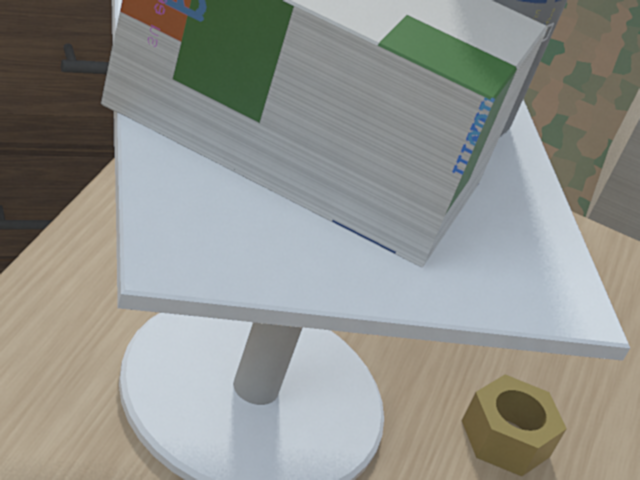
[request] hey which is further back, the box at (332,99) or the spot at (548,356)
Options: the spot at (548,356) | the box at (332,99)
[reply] the spot at (548,356)
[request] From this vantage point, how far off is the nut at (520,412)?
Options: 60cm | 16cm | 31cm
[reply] 60cm
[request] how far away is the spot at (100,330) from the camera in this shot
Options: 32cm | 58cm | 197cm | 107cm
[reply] 58cm
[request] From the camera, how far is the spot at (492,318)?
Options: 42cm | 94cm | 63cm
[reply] 42cm
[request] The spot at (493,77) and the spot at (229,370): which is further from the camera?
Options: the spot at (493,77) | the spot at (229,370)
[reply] the spot at (229,370)
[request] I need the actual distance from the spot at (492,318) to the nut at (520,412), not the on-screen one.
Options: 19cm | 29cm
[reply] 19cm
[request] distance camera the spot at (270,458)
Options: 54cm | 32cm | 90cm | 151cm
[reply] 54cm
